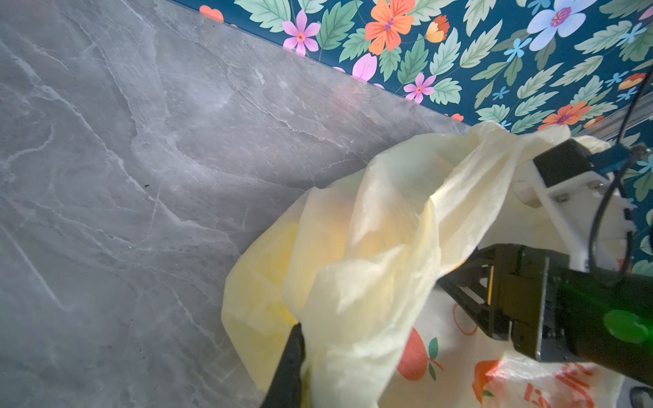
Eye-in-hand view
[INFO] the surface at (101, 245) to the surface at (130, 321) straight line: 5.3 cm
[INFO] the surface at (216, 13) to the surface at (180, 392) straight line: 41.5 cm
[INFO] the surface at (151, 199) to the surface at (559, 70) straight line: 68.4 cm
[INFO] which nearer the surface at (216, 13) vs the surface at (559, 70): The surface at (216, 13)
